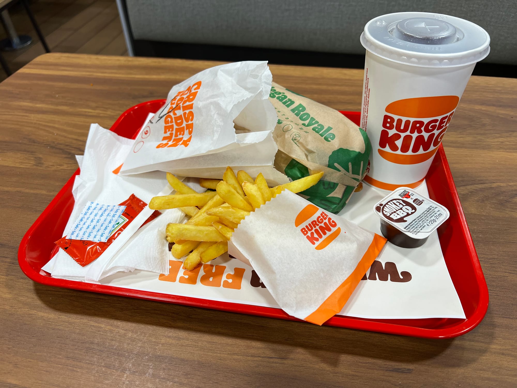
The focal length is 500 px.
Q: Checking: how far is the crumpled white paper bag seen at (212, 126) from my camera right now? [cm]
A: About 46.0 centimeters
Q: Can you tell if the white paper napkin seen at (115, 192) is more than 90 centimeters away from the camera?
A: No
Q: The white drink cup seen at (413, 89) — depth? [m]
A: About 0.424 meters
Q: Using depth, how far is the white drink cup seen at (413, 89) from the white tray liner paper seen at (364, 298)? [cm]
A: About 18.0 centimeters
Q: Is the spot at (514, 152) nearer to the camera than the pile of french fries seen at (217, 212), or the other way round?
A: The pile of french fries seen at (217, 212)
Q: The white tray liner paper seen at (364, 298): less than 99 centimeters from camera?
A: Yes
